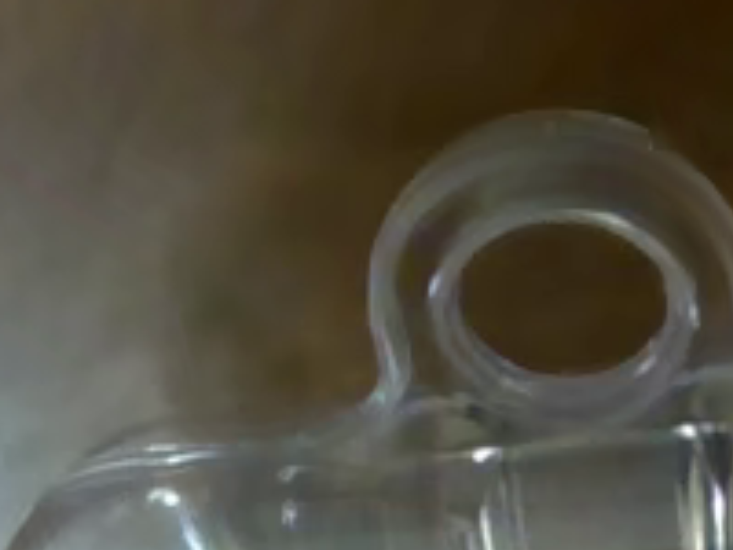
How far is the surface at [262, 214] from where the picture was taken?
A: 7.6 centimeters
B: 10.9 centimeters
A
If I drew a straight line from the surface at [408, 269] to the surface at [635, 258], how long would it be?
1.4 centimeters.
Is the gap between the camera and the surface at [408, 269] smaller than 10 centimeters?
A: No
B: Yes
B
